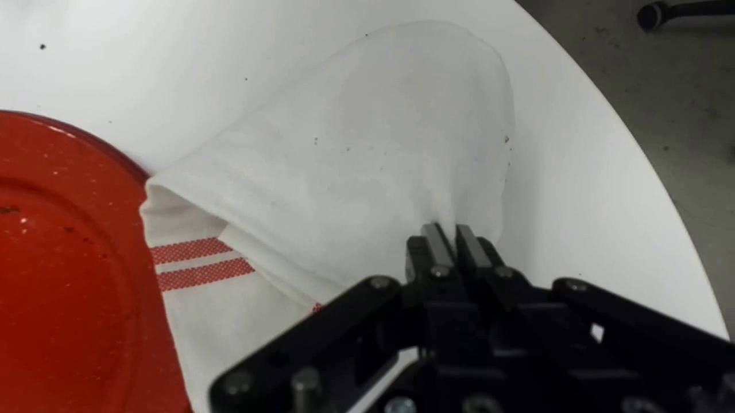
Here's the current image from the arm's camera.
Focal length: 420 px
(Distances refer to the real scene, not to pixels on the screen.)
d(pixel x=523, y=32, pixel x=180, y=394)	30.7 centimetres.
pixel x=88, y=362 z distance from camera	23.7 centimetres.
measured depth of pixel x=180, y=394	22.4 centimetres.
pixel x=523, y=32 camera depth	28.8 centimetres.
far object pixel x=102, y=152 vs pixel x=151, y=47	Pixel x=151, y=47.
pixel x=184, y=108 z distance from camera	27.1 centimetres.
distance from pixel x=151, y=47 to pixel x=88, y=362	19.6 centimetres.
